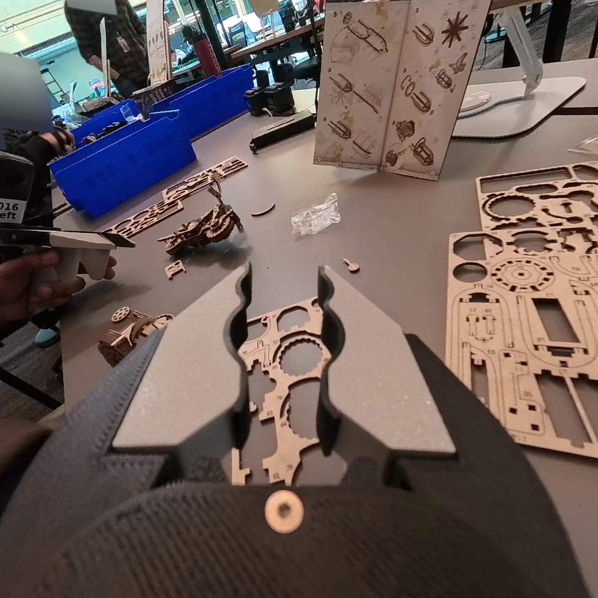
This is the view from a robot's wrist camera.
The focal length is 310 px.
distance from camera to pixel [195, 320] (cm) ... 9.6
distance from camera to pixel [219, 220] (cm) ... 34.7
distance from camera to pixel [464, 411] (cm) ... 7.2
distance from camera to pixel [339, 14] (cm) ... 34.2
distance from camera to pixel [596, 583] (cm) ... 11.9
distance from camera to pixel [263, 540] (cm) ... 4.7
